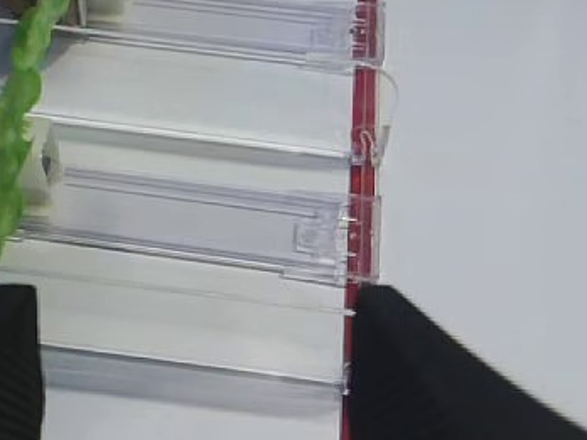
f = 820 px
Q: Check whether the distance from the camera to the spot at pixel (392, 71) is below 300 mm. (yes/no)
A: no
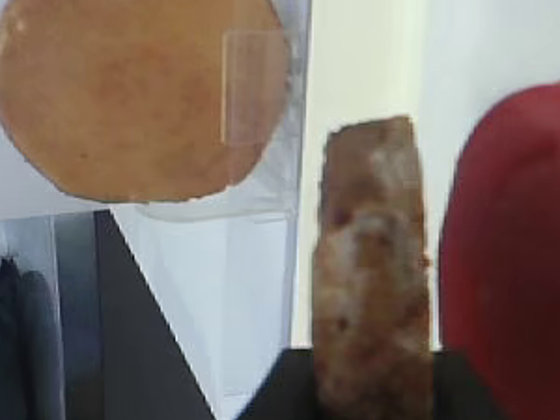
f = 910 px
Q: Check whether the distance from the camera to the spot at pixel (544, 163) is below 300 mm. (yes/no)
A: yes
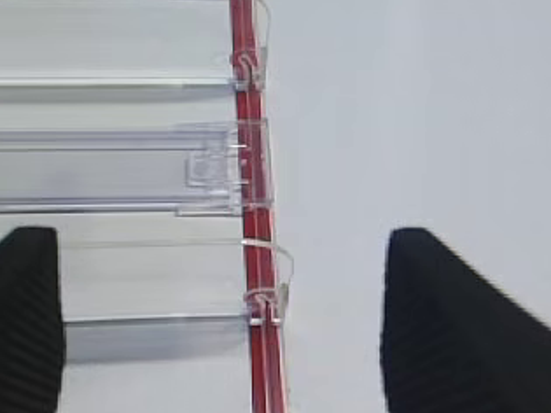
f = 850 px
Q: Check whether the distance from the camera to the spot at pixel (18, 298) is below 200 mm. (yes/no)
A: yes
